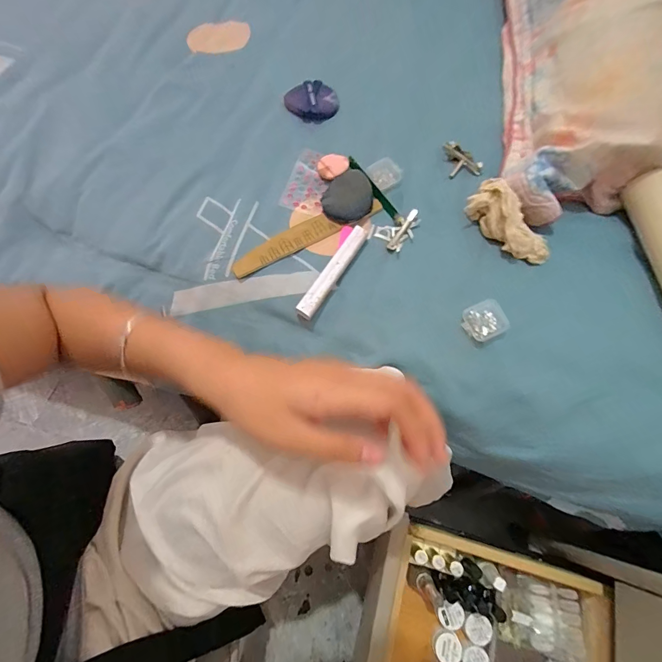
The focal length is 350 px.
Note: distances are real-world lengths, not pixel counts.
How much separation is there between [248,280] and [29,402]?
693 mm

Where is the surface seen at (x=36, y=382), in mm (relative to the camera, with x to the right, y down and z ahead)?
(-621, 108, 739)

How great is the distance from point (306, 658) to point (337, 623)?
0.070 m

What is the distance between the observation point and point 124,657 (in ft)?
0.966

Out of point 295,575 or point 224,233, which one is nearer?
point 224,233

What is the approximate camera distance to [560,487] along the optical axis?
1.199ft

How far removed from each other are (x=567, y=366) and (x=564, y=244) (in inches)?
5.36

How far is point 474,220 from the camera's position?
384 mm

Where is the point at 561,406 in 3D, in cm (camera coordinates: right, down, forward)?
(21.7, 7.1, 32.8)

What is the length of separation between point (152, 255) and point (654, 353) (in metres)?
0.511

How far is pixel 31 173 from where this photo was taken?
1.364ft

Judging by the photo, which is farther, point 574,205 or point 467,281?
point 574,205

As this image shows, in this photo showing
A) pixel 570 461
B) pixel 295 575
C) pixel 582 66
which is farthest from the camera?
pixel 295 575

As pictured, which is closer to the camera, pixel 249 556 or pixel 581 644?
pixel 249 556

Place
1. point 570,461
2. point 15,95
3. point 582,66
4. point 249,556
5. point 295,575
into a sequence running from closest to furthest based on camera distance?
point 249,556 → point 570,461 → point 582,66 → point 15,95 → point 295,575

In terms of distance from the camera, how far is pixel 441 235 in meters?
0.381

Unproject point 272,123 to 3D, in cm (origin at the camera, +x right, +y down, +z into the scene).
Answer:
(-7.4, -26.3, 44.2)

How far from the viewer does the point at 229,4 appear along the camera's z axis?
564 millimetres

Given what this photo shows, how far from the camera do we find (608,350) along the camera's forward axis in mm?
329

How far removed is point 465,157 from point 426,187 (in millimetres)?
61

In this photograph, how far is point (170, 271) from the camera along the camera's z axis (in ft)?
1.252

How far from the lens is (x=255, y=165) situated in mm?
415

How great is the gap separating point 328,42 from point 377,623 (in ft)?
2.503
